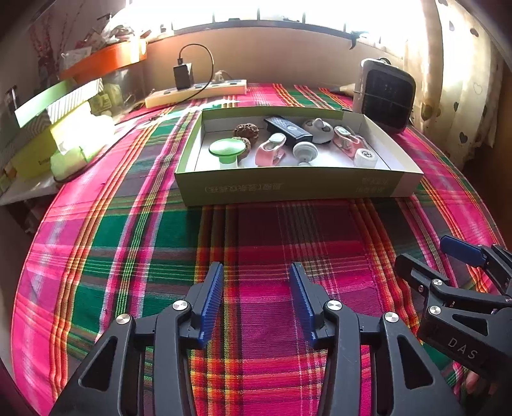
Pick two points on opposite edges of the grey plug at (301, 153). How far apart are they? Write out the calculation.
Real size ~ 2.6 cm
Edge pixels: (292, 153), (318, 153)
Size in the image = 318 - 292 = 26 px
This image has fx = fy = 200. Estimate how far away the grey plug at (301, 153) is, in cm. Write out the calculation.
Depth = focal length * real size / size in the image = 200 * 2.6 / 26 = 20.0 cm
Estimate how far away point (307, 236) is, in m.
0.147
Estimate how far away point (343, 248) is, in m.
0.139
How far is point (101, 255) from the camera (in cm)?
13.2
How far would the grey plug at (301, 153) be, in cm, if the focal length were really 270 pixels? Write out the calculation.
Depth = focal length * real size / size in the image = 270 * 2.6 / 26 = 27.0 cm
